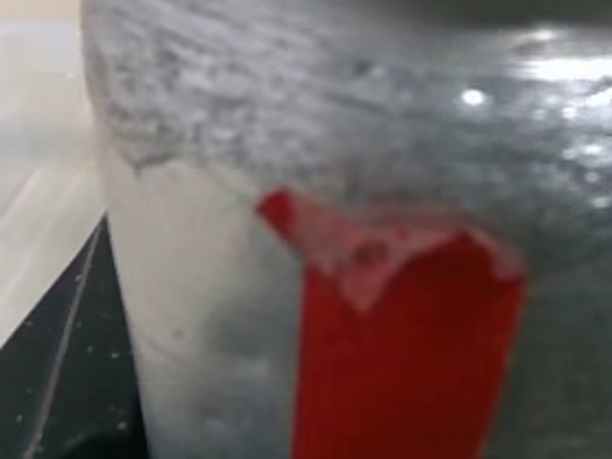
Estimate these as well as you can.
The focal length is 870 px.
Operator: More than 3 centimetres between the camera and the spot at pixel (145,446)? Yes or no?
Robot: yes
Operator: Report the depth value at the spot at pixel (29,334). Use a full sentence.
Robot: The range from the camera to the spot at pixel (29,334) is 6.8 centimetres.
Operator: Let me check the distance from the spot at pixel (88,330) to the spot at pixel (128,411). Use a full sentence.
Robot: The vector from the spot at pixel (88,330) to the spot at pixel (128,411) has a length of 0.8 centimetres.
Operator: Determine the distance from the spot at pixel (38,359) to the spot at pixel (442,286). Use a full sentence.
Robot: The distance from the spot at pixel (38,359) to the spot at pixel (442,286) is 3.1 centimetres.
Operator: Is the spot at pixel (88,330) more distant from the camera than 3 centimetres? Yes or no?
Robot: yes
